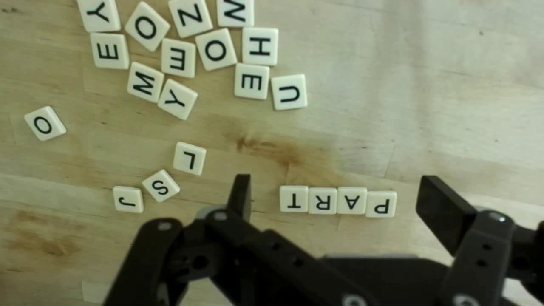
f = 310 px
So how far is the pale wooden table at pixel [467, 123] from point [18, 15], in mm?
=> approximately 260 millimetres
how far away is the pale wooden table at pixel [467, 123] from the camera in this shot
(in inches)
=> approximately 7.1 inches
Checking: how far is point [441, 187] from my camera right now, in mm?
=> approximately 141 millimetres
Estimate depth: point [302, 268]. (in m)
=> approximately 0.082 metres
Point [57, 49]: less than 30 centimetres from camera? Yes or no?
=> yes
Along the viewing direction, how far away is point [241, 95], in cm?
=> approximately 17.8 centimetres
